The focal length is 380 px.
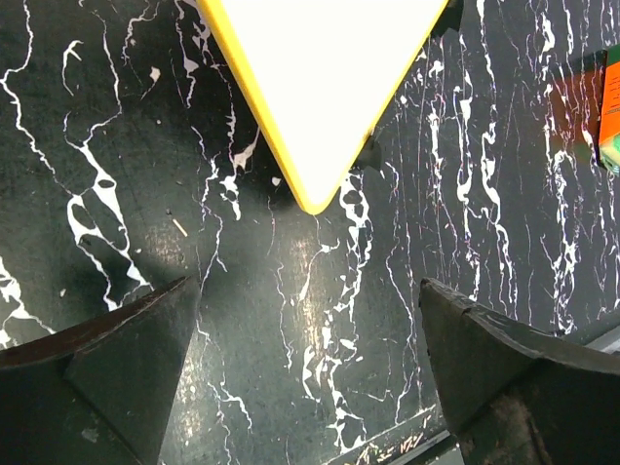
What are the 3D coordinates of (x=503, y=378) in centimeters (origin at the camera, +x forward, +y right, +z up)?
(8.1, 4.2, -3.2)

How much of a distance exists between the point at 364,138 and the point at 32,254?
7.73 inches

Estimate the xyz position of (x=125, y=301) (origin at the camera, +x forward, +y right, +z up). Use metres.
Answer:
(0.196, -0.096, -0.036)

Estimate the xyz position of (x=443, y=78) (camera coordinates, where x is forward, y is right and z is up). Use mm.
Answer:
(332, 117, 135)

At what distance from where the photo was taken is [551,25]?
434mm

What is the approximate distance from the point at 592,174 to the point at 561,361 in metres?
0.530

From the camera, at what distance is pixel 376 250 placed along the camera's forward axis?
28.7 centimetres

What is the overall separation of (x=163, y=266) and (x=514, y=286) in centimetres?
34.1

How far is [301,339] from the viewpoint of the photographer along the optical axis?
251 millimetres

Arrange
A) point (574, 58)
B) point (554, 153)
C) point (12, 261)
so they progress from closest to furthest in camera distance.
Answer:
point (12, 261)
point (554, 153)
point (574, 58)

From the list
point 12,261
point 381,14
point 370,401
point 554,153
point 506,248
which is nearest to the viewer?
point 12,261

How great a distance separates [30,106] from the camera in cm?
17.7

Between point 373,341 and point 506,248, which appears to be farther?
point 506,248

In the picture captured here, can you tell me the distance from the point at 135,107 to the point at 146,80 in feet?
0.056

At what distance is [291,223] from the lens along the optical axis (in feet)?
0.817

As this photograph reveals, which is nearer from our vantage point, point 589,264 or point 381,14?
point 381,14

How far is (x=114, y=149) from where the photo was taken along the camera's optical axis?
195 mm

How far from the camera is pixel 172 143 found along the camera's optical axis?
0.210 meters

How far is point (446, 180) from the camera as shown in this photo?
1.090 feet

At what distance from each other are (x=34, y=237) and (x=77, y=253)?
19 mm

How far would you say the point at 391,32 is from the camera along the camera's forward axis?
0.776 ft

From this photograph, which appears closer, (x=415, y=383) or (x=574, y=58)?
(x=415, y=383)

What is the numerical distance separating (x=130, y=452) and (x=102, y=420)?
19 millimetres
